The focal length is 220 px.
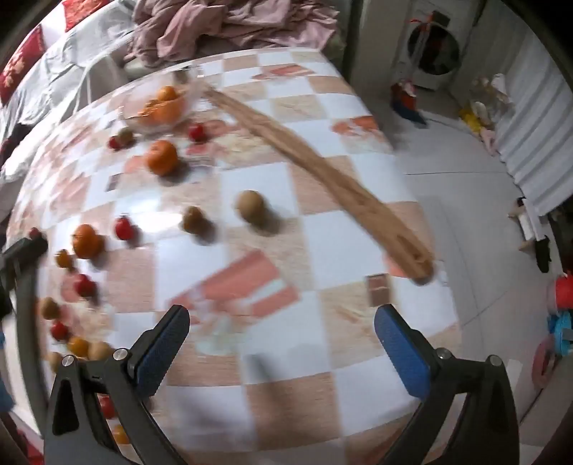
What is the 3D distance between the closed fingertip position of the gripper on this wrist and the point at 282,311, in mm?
30

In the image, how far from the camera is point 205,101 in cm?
25.4

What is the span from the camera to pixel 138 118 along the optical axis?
184 millimetres

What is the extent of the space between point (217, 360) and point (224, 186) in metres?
0.15

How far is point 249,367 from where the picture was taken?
14.1 centimetres

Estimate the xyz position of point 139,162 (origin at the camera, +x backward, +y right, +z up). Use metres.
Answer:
(-0.214, -0.171, 0.099)

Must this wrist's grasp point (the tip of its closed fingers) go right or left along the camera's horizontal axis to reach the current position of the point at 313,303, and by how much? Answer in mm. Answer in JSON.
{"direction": "right", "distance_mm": 23}

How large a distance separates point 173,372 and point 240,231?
129 mm

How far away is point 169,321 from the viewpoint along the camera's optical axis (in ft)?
0.29

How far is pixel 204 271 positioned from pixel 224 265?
1.7 centimetres

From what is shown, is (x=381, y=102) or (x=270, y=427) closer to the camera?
(x=270, y=427)

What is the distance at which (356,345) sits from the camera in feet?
0.47

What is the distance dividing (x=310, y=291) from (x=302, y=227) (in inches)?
2.09

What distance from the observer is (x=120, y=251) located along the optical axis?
0.567ft

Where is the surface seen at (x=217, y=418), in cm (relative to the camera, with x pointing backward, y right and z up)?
(-12.4, -4.9, -13.3)

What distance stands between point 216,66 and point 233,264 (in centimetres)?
38.5

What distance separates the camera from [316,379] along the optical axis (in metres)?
0.14

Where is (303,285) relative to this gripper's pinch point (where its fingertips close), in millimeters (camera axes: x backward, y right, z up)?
(-34, 16, 6)

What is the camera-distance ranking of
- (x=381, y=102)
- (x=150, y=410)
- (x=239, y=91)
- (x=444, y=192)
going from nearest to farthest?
(x=150, y=410), (x=239, y=91), (x=444, y=192), (x=381, y=102)

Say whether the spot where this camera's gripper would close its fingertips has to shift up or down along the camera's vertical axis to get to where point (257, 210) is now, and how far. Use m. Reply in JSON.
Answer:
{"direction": "up", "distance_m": 0.062}

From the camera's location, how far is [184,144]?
221 mm

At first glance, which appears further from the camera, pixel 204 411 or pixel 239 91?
pixel 239 91

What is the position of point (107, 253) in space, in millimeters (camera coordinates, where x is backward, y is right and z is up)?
(-172, -175, -10)

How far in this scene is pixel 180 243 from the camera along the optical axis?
0.576 ft

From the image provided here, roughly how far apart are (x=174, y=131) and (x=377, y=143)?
0.25m

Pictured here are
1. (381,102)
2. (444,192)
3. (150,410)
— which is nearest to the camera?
(150,410)
